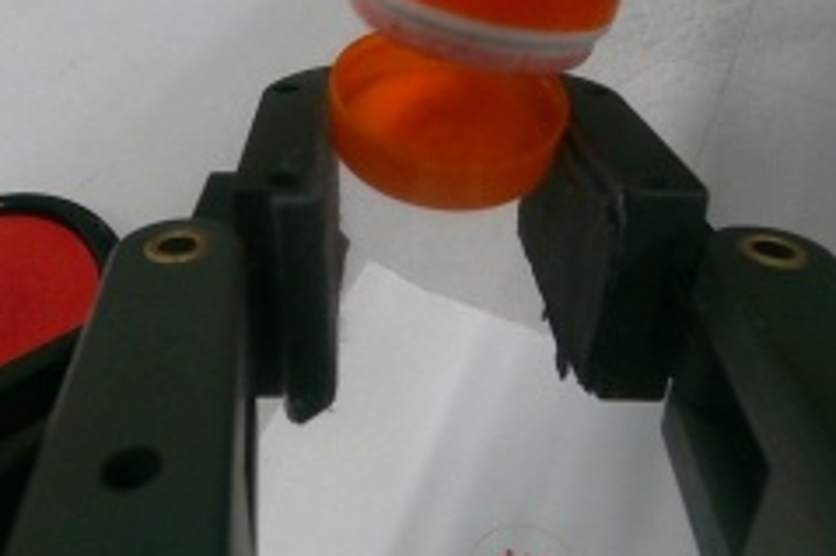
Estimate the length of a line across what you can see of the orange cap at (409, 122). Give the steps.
Physical size ≈ 2.9 cm
Endpoints: (330, 104), (555, 157)
Size in the image = √((555 - 330)² + (157 - 104)²) = 231 px
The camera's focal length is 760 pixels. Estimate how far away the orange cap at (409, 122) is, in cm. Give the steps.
Depth = focal length × physical size / size in the image = 760 × 2.9 / 231 = 9.5 cm
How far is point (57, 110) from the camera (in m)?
0.220
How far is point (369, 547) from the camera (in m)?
0.150
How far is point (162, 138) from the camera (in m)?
0.212
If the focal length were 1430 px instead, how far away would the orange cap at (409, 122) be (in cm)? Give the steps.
Depth = focal length × physical size / size in the image = 1430 × 2.9 / 231 = 18.0 cm
